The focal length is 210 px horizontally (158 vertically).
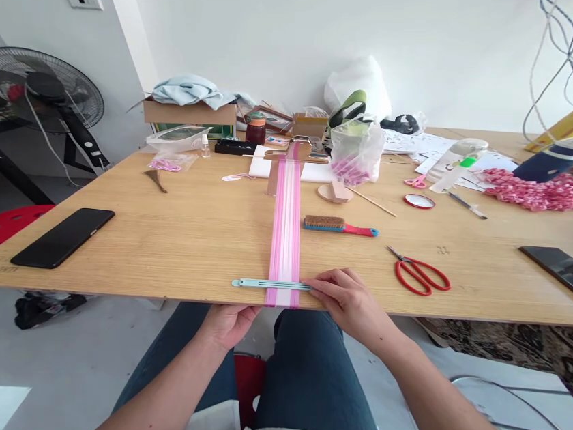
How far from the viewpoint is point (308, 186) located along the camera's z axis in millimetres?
616

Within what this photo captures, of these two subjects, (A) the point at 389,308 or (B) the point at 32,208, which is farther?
(B) the point at 32,208

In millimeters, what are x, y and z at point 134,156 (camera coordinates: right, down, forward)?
(-506, -255, 632)

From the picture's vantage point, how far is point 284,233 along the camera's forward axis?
39.7 centimetres

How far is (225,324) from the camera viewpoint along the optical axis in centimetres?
32.4

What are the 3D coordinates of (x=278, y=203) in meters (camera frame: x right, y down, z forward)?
(-0.016, -0.032, 0.423)

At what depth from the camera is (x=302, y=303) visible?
13.60 inches

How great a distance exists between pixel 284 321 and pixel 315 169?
1.875 ft

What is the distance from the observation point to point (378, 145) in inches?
22.20

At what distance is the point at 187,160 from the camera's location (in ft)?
2.11

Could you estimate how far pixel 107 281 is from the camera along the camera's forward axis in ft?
1.05

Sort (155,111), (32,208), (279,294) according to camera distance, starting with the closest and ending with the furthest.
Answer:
1. (279,294)
2. (155,111)
3. (32,208)

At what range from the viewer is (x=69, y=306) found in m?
0.85

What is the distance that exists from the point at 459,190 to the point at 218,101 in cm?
84.0

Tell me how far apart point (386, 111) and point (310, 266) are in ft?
3.71

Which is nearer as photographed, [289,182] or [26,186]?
[289,182]

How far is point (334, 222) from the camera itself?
18.22 inches

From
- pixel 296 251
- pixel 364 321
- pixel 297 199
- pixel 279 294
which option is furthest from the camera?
pixel 297 199

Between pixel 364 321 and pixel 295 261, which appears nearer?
pixel 364 321

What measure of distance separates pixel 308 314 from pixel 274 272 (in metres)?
0.30

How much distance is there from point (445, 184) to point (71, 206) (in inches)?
38.30

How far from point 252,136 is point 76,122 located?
76.0 cm

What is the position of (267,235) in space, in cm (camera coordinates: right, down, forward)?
(-4.0, 5.4, 44.0)
